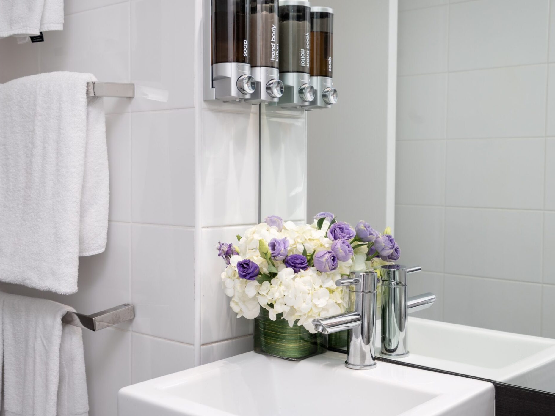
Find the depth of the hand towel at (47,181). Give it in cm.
134.6 centimetres.
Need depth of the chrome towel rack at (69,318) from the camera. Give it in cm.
138.1 centimetres.
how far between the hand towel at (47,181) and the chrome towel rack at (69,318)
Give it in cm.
21.7 centimetres.
